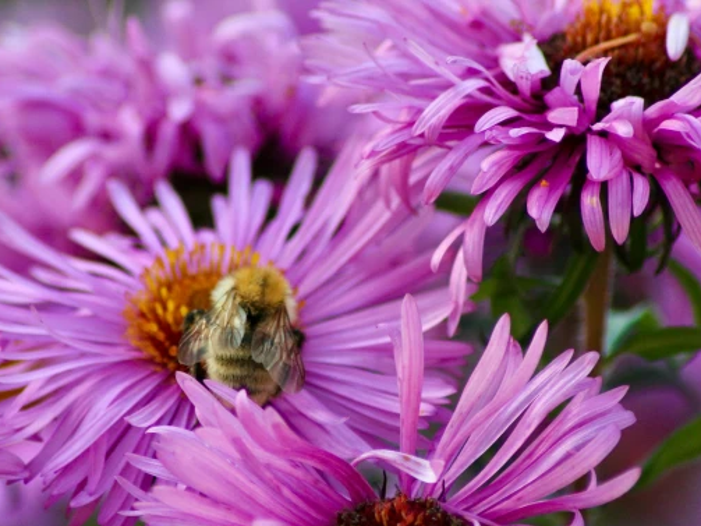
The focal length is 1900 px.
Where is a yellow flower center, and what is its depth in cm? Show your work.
Pixel: (177, 296)
Edge pixels: (134, 346), (222, 243)
Span in pixels = sqrt((222 - 134)**2 + (346 - 243)**2) = 135 px
Physical span ~ 1.3 cm
Distance from the camera = focal length * physical span / span in pixels = 1900 * 1.3 / 135 = 18.3 cm
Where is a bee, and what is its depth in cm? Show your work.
Pixel: (247, 335)
Edge pixels: (243, 268), (255, 402)
Span in pixels = sqrt((255 - 243)**2 + (402 - 268)**2) = 135 px
Physical span ~ 1.2 cm
Distance from the camera = focal length * physical span / span in pixels = 1900 * 1.2 / 135 = 16.9 cm
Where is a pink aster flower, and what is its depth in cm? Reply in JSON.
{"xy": [177, 274], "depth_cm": 18.6}
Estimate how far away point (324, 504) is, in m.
0.15
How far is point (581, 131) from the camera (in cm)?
15.6
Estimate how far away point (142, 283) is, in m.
0.18
